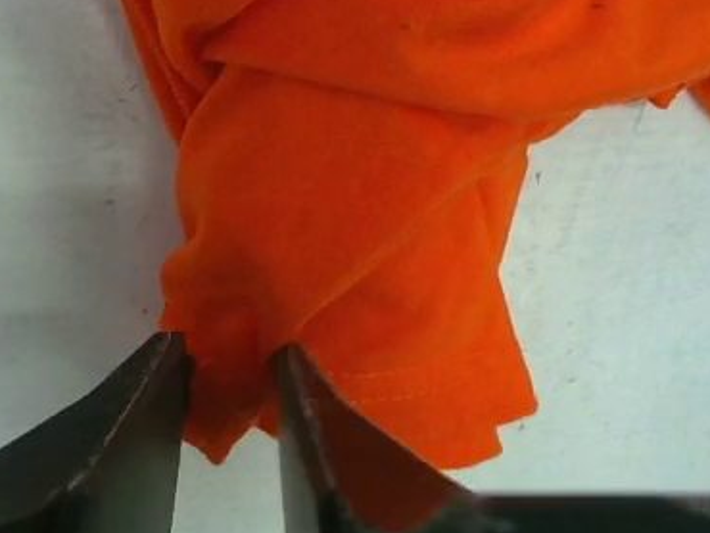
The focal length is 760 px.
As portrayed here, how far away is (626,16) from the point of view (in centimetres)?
15.5

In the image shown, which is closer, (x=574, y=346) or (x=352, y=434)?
(x=352, y=434)

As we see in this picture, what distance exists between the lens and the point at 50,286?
15.3cm

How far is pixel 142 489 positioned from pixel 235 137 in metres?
0.066

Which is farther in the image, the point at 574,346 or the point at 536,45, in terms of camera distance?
the point at 574,346

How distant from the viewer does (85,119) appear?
0.481 feet

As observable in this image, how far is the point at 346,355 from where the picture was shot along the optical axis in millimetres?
159

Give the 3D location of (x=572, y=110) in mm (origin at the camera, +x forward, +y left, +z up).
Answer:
(153, -42, 30)

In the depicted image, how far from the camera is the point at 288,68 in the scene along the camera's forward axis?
0.132m

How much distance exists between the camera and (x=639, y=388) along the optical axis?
24.4cm

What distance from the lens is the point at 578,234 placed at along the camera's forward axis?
0.701 feet

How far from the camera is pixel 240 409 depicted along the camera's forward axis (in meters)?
0.148

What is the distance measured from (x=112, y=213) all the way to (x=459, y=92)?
0.074m

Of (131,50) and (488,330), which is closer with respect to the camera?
(131,50)

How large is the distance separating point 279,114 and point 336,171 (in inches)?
0.58

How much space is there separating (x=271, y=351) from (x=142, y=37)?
0.066 metres

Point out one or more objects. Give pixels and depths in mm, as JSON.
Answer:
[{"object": "orange cloth", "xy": [313, 263], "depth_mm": 141}]

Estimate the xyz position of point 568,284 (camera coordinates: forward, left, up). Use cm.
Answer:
(21.8, -5.8, -0.5)
